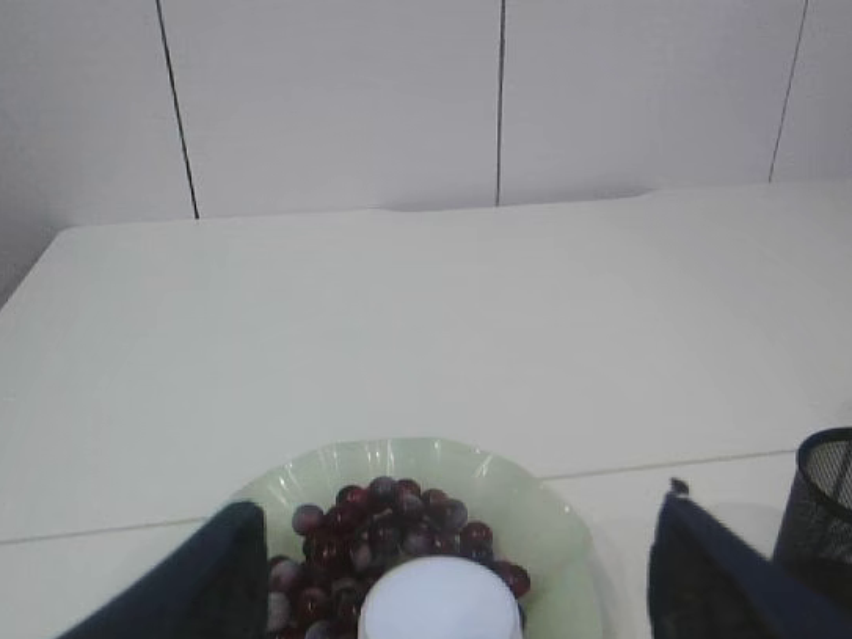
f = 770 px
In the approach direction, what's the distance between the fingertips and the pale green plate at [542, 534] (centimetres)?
Approx. 27.3 centimetres.

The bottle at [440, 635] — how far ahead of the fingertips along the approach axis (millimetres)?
Approx. 48 millimetres.

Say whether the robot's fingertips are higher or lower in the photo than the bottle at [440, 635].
Higher.

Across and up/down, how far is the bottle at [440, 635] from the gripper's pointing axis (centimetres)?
Left by 0.3 centimetres, down by 5.7 centimetres.

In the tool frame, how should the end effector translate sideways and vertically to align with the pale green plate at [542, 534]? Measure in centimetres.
Right by 5.2 centimetres, down by 18.3 centimetres.

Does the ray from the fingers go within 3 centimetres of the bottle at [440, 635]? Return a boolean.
False

